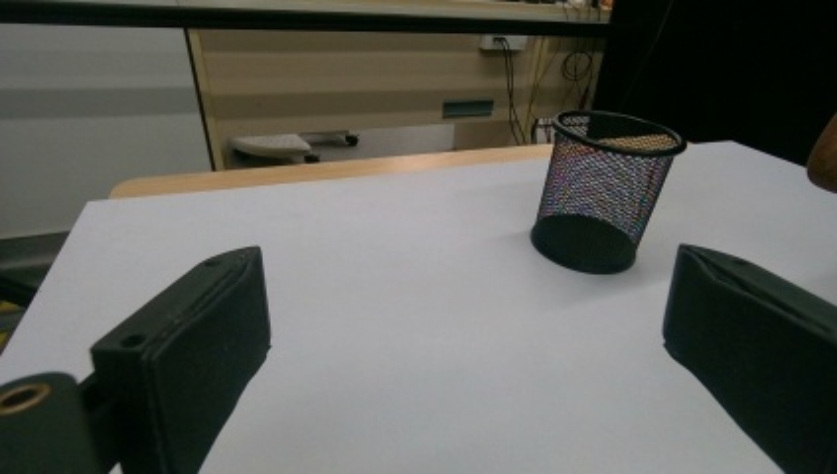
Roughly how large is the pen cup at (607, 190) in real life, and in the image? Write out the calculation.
True size ≈ 12.5 cm
Opposite edges: (591, 271), (623, 114)
Size in the image = √((623 - 591)² + (271 - 114)²) = 160 px
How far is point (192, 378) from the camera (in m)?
0.065
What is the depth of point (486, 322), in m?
0.263
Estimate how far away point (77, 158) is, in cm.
119.1
